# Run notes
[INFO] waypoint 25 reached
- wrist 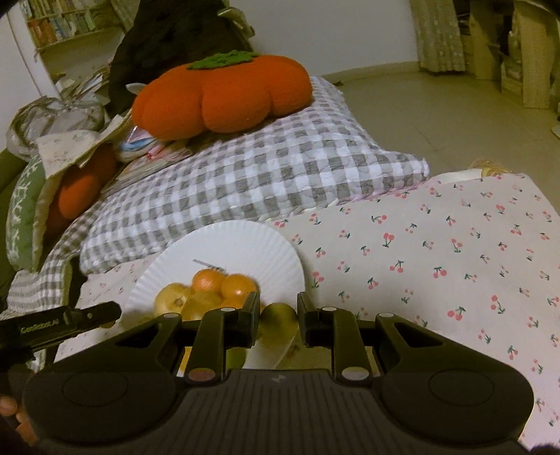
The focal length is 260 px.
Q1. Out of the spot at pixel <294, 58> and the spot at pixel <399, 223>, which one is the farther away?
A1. spot at pixel <294, 58>

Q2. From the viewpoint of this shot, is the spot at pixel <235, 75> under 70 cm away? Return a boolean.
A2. true

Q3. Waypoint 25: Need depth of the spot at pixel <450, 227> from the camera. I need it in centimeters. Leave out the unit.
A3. 23.4

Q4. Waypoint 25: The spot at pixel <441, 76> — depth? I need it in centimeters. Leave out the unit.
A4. 141.9

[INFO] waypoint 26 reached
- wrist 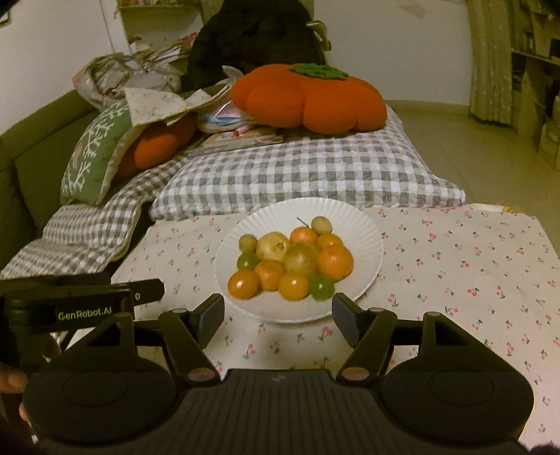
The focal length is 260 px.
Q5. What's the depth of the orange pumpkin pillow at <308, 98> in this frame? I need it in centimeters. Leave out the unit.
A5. 45.1

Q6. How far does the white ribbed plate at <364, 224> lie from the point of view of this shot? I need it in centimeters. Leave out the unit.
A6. 32.7

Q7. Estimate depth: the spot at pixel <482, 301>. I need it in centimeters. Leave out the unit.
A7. 23.7

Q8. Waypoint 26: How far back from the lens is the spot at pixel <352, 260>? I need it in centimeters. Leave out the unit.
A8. 27.7

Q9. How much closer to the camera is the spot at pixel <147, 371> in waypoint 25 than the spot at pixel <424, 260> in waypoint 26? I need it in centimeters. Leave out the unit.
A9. 25.7

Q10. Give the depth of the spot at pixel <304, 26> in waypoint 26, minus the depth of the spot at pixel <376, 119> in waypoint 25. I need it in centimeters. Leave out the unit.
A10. -39.5

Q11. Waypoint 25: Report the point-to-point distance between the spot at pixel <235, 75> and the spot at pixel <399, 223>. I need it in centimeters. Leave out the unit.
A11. 34.1

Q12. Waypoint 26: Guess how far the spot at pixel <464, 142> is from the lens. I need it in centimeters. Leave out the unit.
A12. 129.2

